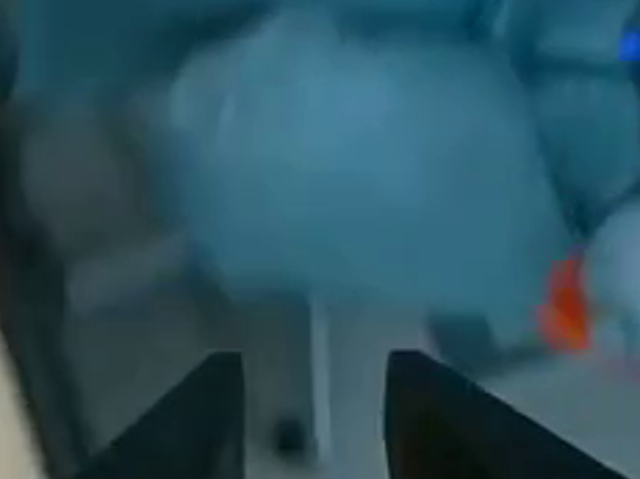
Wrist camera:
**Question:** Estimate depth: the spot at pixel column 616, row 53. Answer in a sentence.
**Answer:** I'd estimate 67.7 centimeters.

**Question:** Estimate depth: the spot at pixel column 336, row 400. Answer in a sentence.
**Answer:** It's 123.3 centimeters away.

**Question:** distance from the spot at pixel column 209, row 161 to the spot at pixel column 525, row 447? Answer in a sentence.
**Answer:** I get 56.0 centimeters.

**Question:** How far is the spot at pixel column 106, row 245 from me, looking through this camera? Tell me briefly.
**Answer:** Looks like 111.3 centimeters.

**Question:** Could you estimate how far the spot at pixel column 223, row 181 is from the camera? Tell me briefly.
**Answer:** 62.5 centimeters.

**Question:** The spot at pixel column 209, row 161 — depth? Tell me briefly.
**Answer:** Approximately 62.4 centimeters.

